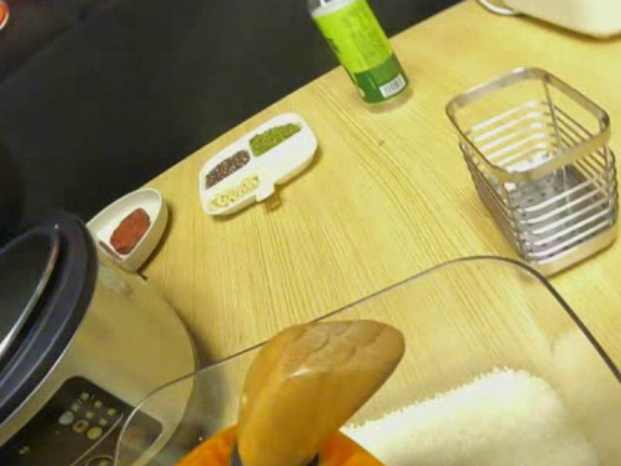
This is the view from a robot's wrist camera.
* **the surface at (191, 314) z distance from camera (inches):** 17
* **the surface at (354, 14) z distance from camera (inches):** 17
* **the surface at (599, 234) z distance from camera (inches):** 10
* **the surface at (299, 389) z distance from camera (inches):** 4
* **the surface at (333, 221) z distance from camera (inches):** 17
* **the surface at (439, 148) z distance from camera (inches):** 17
